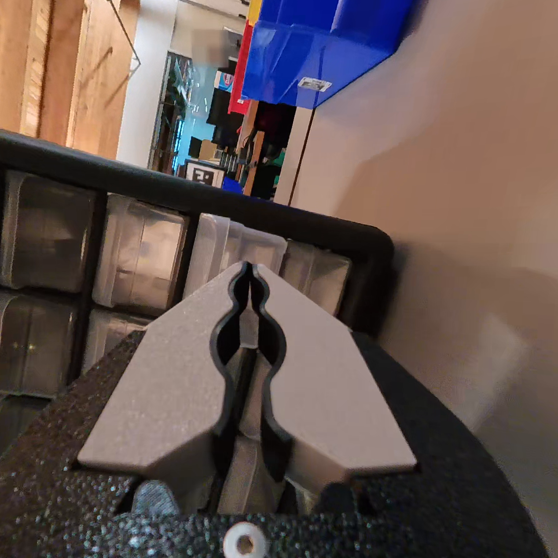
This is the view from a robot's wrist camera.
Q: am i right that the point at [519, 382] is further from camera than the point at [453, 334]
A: no
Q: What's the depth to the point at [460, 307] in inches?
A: I'd estimate 5.7 inches.
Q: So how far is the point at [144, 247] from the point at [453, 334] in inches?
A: Approximately 5.7 inches.
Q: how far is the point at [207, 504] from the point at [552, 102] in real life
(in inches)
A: Around 9.9 inches.
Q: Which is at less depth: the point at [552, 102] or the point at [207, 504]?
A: That's the point at [552, 102].
